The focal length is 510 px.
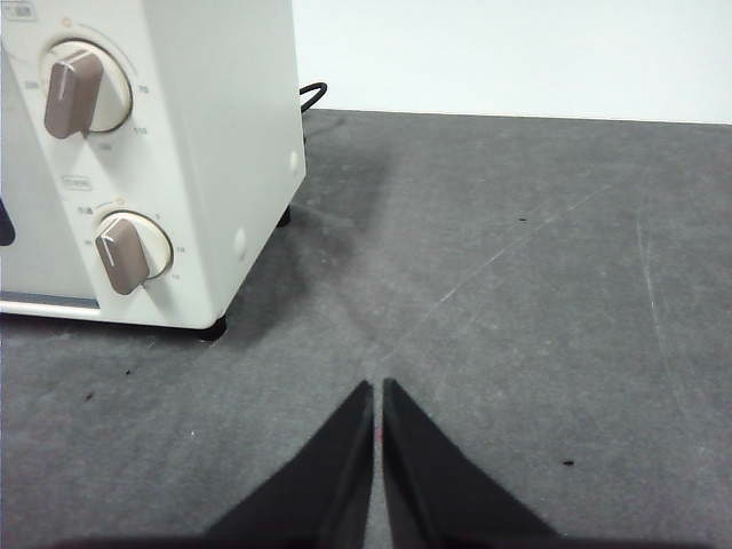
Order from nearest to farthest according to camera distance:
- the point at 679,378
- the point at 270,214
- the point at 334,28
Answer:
the point at 679,378 → the point at 270,214 → the point at 334,28

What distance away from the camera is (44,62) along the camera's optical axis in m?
0.206

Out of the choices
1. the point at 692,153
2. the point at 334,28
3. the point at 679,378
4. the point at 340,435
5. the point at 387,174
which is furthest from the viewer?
the point at 334,28

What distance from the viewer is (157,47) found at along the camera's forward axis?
0.666 feet

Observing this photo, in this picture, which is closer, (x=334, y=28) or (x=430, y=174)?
(x=430, y=174)

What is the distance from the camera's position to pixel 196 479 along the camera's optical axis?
23.4 centimetres

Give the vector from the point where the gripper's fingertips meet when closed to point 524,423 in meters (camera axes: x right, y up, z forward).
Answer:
(0.074, -0.047, 0.138)

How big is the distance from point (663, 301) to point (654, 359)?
0.063 metres

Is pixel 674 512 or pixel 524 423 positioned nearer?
pixel 674 512

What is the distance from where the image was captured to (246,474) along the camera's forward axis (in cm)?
23.7

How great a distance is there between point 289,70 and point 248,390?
0.228 meters

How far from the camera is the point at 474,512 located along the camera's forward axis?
70mm

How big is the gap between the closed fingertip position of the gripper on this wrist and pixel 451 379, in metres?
0.171

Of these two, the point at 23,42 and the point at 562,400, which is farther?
the point at 562,400

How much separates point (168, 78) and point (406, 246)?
229mm

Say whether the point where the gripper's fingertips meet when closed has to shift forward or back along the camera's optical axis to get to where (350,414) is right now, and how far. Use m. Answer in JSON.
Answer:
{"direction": "back", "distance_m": 0.022}

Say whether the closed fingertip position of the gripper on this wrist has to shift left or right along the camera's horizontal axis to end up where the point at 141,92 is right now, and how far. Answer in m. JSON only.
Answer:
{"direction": "left", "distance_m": 0.096}

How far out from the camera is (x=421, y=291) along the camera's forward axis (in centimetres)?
35.5

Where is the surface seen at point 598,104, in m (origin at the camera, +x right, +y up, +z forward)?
(0.278, 0.210, 0.645)

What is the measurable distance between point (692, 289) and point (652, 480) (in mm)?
175

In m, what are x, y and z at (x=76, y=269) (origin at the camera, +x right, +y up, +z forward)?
(-0.156, 0.002, 0.271)

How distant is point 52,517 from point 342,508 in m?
0.204

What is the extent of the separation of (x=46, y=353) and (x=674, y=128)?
0.688 meters

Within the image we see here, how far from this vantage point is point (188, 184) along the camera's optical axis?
0.776 ft

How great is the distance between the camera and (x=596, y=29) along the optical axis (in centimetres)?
60.0

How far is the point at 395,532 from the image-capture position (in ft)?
0.356

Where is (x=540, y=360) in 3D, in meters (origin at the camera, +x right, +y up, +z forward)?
(0.096, -0.051, 0.299)
